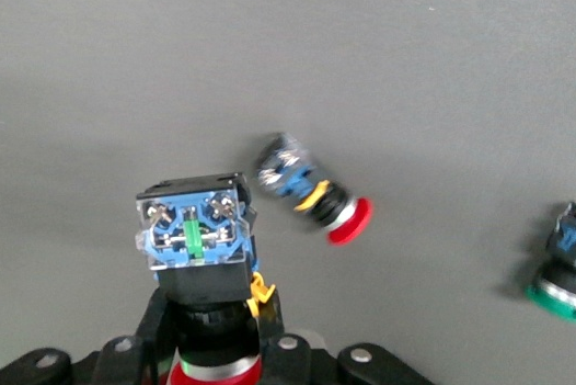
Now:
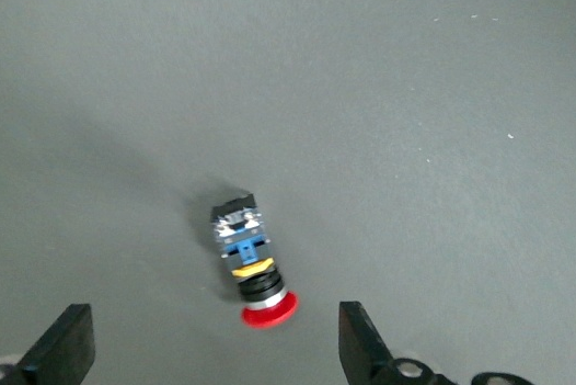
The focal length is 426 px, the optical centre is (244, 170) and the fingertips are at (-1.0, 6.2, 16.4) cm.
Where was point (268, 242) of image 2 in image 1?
[314, 169]
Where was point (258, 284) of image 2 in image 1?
[326, 207]
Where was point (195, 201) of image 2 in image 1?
[234, 163]
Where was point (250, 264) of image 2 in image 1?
[308, 195]
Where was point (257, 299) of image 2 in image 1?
[331, 220]
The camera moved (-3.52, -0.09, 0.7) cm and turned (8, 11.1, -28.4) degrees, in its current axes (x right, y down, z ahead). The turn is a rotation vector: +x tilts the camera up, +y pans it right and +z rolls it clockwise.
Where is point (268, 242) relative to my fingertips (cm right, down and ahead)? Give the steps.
Same point in image 1: (314, 169)
Lens distortion: small
With the camera's turn undone = (314, 169) rotated by (-8, -11.1, 28.4) degrees = (212, 240)
Shift in x = 212 - 268 = -56 px
Pixels from centre = 212 - 244 = -32 px
Depth = (focal length · move right - pixels from centre · move ahead) / shift = (426 · (-3.52) - (-32) · 0.7) / (-56) = (-1499.52 - (-22.4)) / (-56) = -1477.12 / (-56) = 26.4 cm
Right of the camera = (x - centre x) · depth / focal length = (268 - 244) · 26.4 / 426 = 1.5 cm
Down from the camera = (y - centre y) · depth / focal length = (242 - 170) · 26.4 / 426 = 4.5 cm
Offset = (right, down, depth) - fingertips = (1.5, 4.5, 26.4) - (-1.0, 6.2, 16.4) = (2.5, -1.7, 10.0) cm
Between the fingers? no
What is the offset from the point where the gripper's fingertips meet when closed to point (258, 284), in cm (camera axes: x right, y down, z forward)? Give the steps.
Same point in image 1: (326, 207)
Lens distortion: small
With the camera's turn undone = (326, 207) rotated by (-8, -11.1, 28.4) degrees = (204, 280)
Shift in x = 204 - 258 = -54 px
Pixels from centre = 204 - 244 = -40 px
Depth = (focal length · move right - pixels from centre · move ahead) / shift = (426 · (-3.52) - (-40) · 0.7) / (-54) = (-1499.52 - (-28)) / (-54) = -1471.52 / (-54) = 27.3 cm
Right of the camera = (x - centre x) · depth / focal length = (258 - 244) · 27.3 / 426 = 0.9 cm
Down from the camera = (y - centre y) · depth / focal length = (284 - 170) · 27.3 / 426 = 7.3 cm
Offset = (right, down, depth) - fingertips = (0.9, 7.3, 27.3) - (-1.0, 6.2, 16.4) = (1.9, 1.1, 10.9) cm
Between the fingers? no
